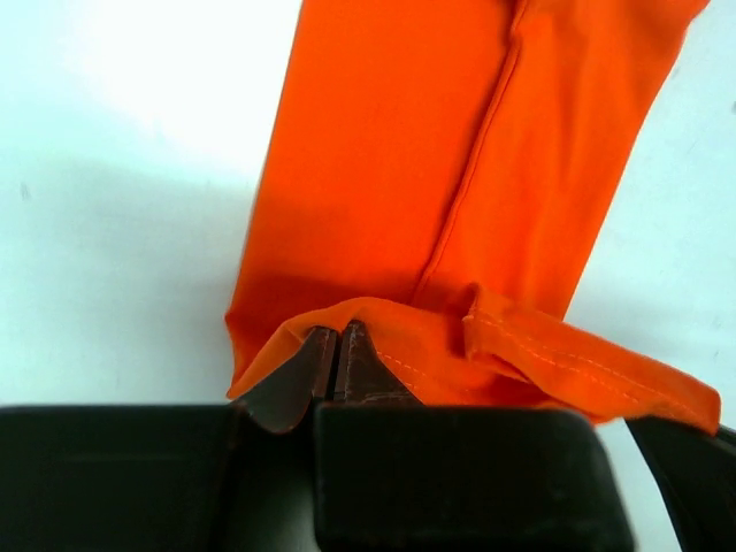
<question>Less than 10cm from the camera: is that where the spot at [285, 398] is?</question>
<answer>yes</answer>
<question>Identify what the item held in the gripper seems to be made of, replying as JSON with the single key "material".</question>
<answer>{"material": "fabric"}</answer>
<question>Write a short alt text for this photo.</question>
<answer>Black gripper pinching orange cloth</answer>
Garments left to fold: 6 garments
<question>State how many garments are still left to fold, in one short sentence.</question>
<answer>There are 6 garments left to fold.</answer>
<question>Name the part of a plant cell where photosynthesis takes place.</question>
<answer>The chloroplast</answer>
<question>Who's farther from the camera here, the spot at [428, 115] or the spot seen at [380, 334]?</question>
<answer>the spot at [428, 115]</answer>
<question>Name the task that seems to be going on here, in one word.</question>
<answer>Folding</answer>
